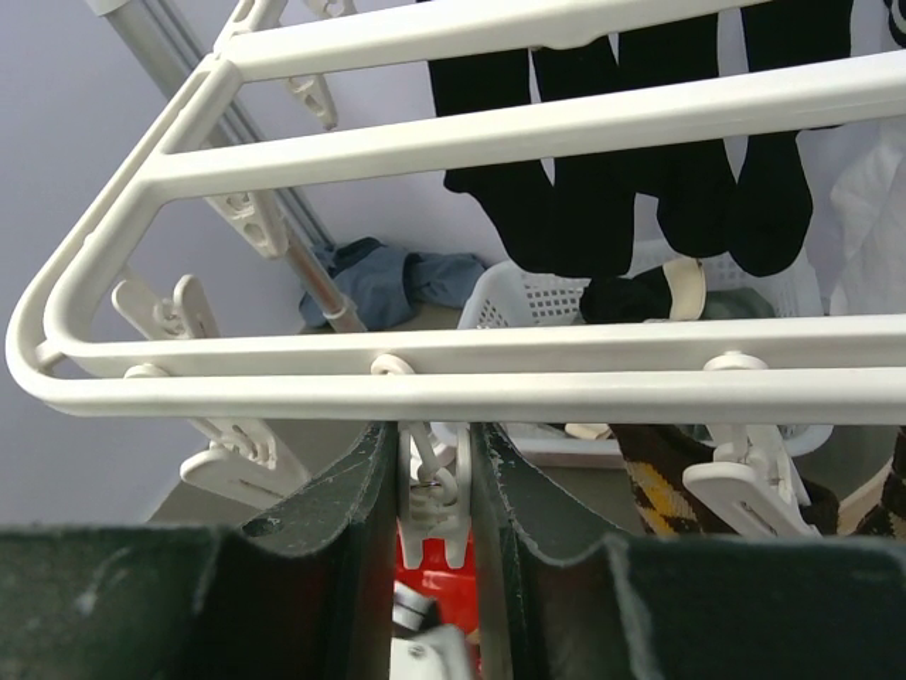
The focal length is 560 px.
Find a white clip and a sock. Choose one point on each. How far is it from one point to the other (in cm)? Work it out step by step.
White clip: at (249, 211), depth ≈ 22.9 cm
Sock: at (653, 50), depth ≈ 23.3 cm
Gap in the image plane ≈ 18.3 cm
Depth gap = 23.3 - 22.9 = 0.4 cm
Total distance = √(gap in the image plane² + depth gap²) = √(18.3² + 0.4²) = 18.3 cm
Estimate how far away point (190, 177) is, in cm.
19.2
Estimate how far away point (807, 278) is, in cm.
50.1
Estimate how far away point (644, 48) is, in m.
0.233
